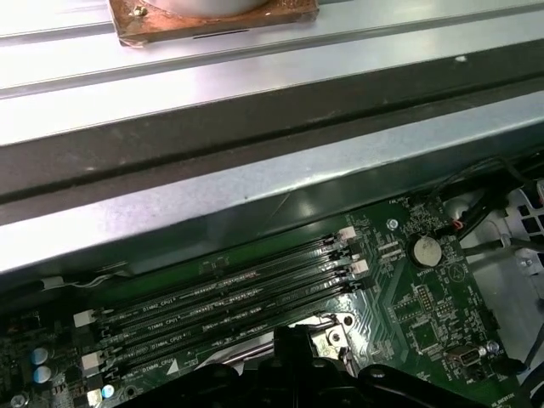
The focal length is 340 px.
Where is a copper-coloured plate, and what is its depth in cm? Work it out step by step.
Position in the image: (140, 23)
Endpoints: (114, 22), (291, 22)
Size in pixels = 291 - 114 = 177 px
Physical size ≈ 13.6 cm
Distance = focal length · physical size / size in pixels = 340 · 13.6 / 177 = 26.1 cm
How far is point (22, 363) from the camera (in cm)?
17.2
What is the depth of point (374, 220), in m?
0.225
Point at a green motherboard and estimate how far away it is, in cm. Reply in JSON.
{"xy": [376, 263], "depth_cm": 21.8}
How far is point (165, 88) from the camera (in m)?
0.241
